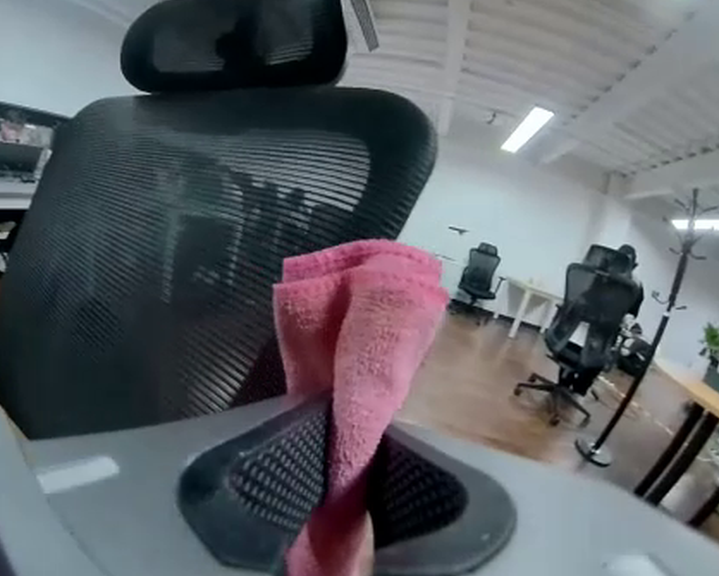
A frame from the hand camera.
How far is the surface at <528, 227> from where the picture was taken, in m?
Around 3.483 meters.
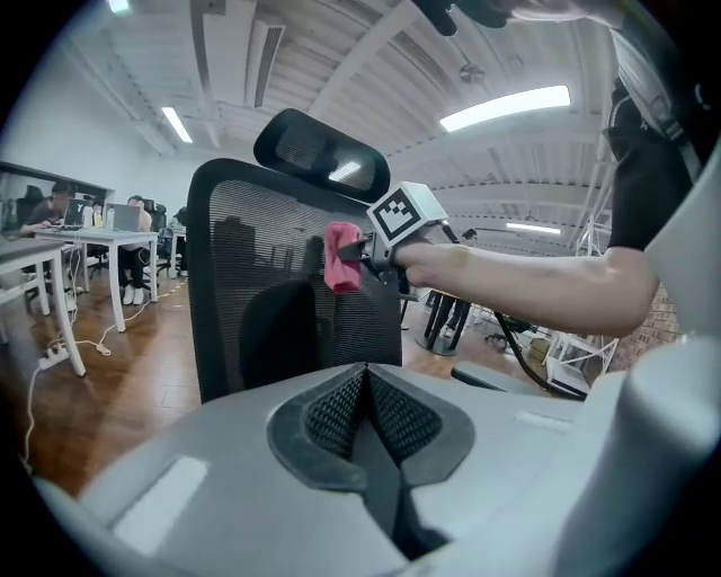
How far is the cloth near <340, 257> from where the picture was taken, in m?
Around 0.318 meters.
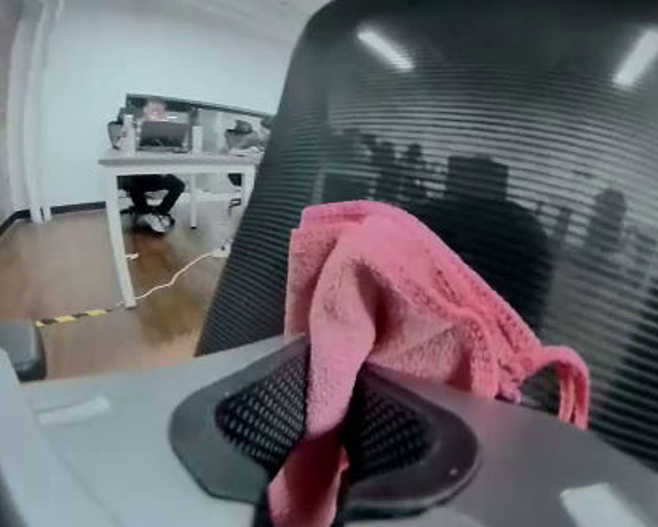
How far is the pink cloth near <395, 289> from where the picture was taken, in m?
Around 0.092 meters.
